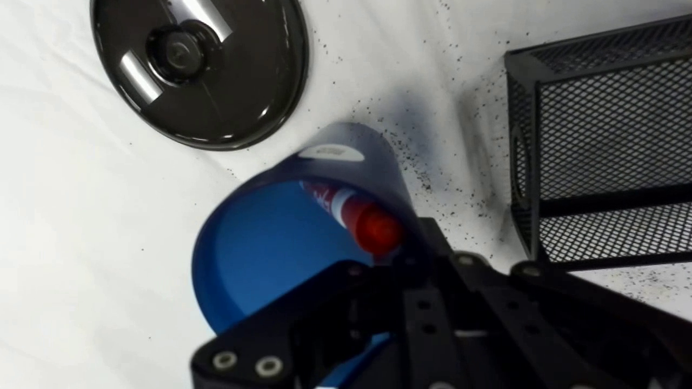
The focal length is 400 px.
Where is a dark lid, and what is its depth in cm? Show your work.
Position in the image: (232, 92)
Edges: (107, 75), (306, 75)
Size in pixels = 306 - 107 = 199 px
Physical size ≈ 10.9 cm
Distance from the camera = focal length × physical size / size in pixels = 400 × 10.9 / 199 = 21.9 cm
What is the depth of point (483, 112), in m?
0.218
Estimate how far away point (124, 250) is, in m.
0.300
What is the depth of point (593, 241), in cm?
21.2
